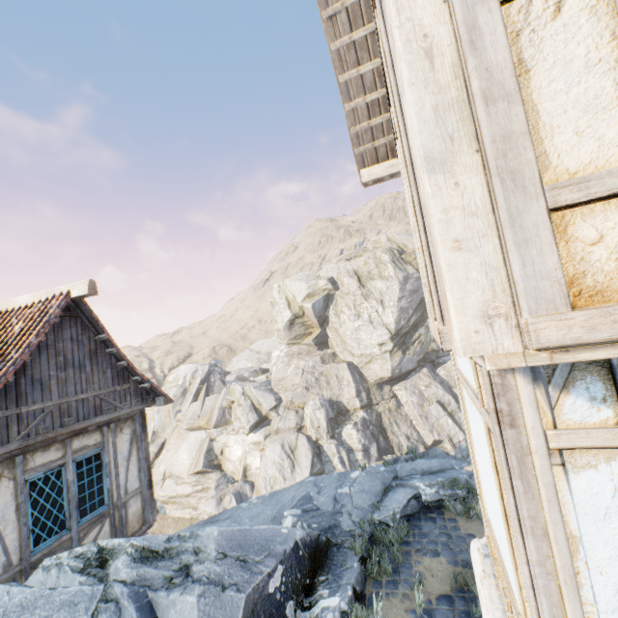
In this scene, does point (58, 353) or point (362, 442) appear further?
point (362, 442)

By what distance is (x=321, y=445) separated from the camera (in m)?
27.5

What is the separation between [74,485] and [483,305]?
27.6 feet

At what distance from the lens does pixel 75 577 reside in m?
4.59

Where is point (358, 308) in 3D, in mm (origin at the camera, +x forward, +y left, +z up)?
(33938, -5462, 53)

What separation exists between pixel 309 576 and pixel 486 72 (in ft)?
21.8

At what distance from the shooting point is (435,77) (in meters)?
1.42

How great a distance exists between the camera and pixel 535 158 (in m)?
1.21

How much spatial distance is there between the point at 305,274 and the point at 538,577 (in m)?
39.8

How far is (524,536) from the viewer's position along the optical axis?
66.5 inches

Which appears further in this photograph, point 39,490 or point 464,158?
point 39,490

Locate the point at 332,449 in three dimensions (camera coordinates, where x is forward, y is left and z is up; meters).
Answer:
(26.48, -2.03, -12.04)

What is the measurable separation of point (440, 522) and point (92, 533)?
737 cm

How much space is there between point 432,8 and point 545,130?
81 centimetres

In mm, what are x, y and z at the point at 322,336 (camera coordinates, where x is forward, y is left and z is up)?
(36438, -1537, -3245)

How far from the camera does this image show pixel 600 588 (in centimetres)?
158

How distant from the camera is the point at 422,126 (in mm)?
1431

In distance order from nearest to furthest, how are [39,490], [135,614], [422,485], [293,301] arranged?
[135,614]
[39,490]
[422,485]
[293,301]

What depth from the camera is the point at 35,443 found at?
5.69m

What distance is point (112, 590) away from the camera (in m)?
3.85

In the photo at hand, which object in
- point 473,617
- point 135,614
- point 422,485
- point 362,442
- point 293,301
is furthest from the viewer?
point 293,301

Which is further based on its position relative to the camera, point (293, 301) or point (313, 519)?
point (293, 301)

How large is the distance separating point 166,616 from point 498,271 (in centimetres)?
526
